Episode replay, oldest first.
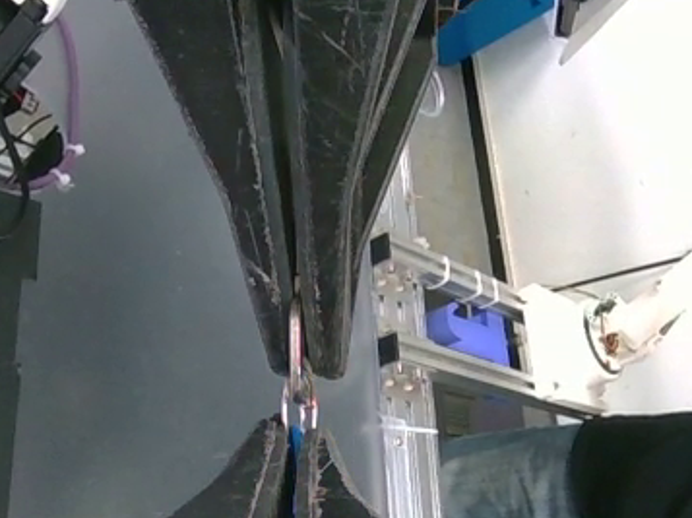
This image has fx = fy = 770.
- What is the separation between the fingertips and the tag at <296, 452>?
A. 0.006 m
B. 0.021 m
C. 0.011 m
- B. 0.021 m
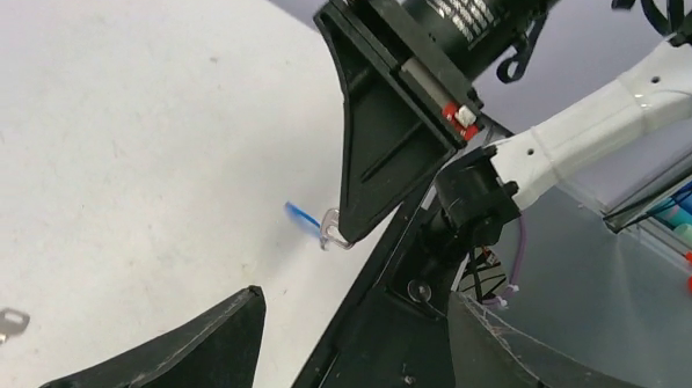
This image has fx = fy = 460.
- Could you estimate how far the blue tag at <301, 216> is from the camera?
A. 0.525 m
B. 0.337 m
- A. 0.525 m
